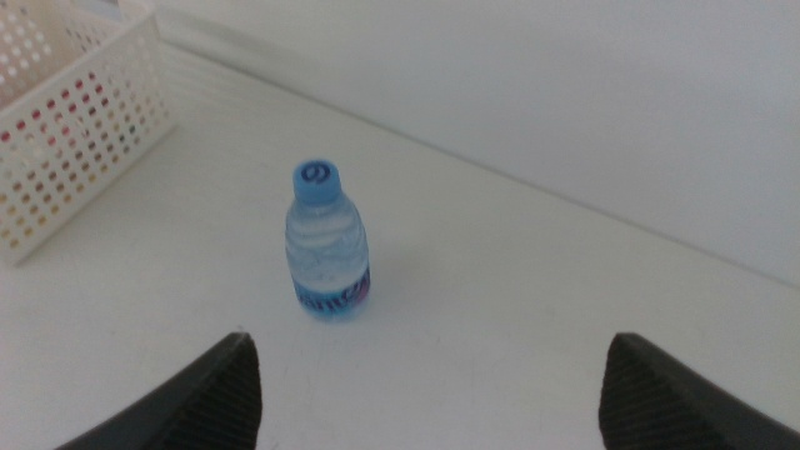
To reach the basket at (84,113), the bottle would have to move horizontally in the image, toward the left.
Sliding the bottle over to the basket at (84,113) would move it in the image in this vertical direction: up.
